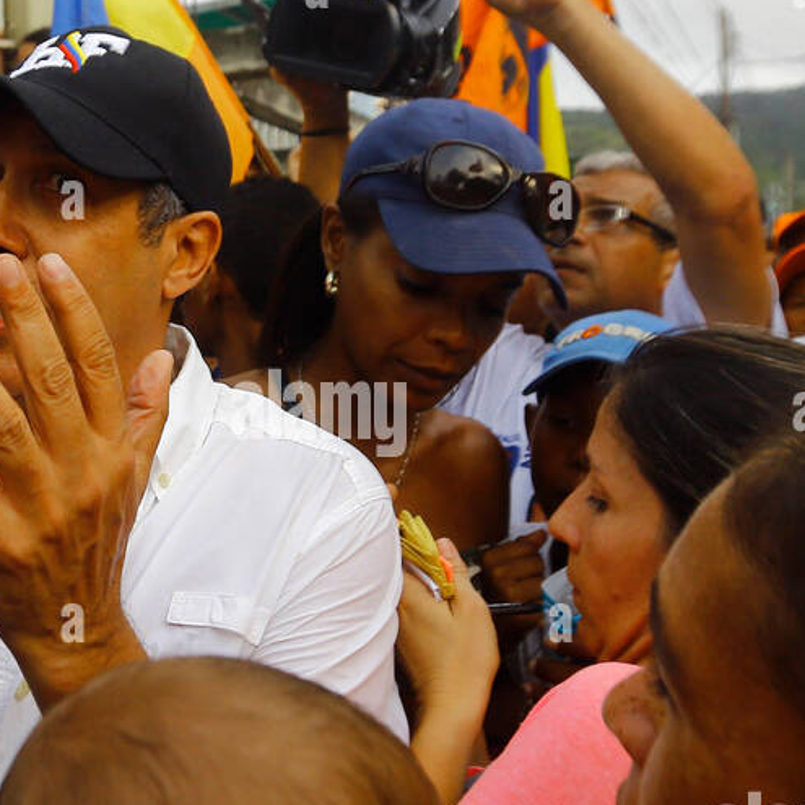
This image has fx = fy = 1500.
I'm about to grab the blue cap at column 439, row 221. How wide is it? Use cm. Around 17.5cm, I'd say.
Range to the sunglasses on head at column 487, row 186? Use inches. Somewhere near 60.7in.
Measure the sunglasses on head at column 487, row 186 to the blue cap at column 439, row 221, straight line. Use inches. Straight line: 2.5in.
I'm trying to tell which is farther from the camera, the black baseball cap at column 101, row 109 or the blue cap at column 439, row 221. The blue cap is more distant.
